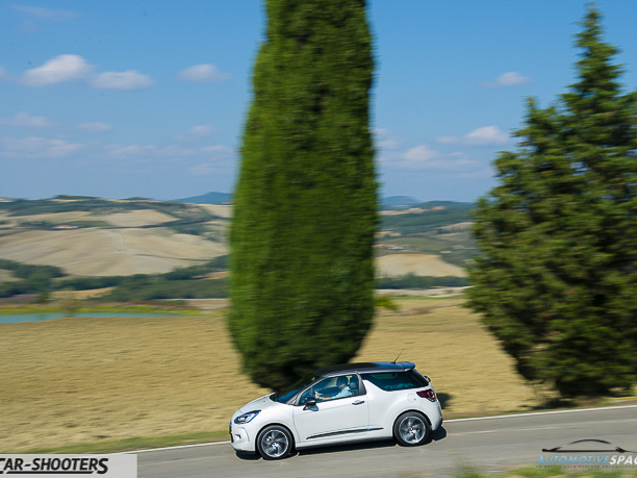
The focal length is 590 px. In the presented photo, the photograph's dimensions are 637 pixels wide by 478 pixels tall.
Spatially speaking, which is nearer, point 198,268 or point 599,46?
point 599,46

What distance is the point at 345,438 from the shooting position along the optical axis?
1039 centimetres

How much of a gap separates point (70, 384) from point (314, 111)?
14202 mm

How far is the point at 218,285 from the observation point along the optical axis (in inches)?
2240

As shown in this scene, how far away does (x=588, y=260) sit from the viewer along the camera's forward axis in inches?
469

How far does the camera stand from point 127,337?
30.5 m

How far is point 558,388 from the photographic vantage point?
518 inches

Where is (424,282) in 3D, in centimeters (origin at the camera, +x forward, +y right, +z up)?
(5759, 1032, -427)

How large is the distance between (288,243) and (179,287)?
46.2 meters

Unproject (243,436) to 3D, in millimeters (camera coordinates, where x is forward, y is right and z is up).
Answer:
(10477, -1342, -3516)

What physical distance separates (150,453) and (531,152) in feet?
33.4

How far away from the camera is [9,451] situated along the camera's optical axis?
13.0 metres

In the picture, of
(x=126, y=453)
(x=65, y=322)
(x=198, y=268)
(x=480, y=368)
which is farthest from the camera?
(x=198, y=268)

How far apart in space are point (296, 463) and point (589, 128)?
354 inches

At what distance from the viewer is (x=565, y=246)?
12.0 m

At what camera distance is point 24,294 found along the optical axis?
5022cm

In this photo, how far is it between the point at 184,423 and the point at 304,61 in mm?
9370

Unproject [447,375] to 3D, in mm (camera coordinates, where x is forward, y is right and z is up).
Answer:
(19735, 4304, -4566)

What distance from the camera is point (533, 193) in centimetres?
1265

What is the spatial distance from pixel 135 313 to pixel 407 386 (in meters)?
33.7

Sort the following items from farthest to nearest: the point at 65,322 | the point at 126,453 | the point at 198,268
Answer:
the point at 198,268 > the point at 65,322 > the point at 126,453

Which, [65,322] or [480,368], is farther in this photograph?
[65,322]

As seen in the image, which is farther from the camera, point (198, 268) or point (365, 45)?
point (198, 268)
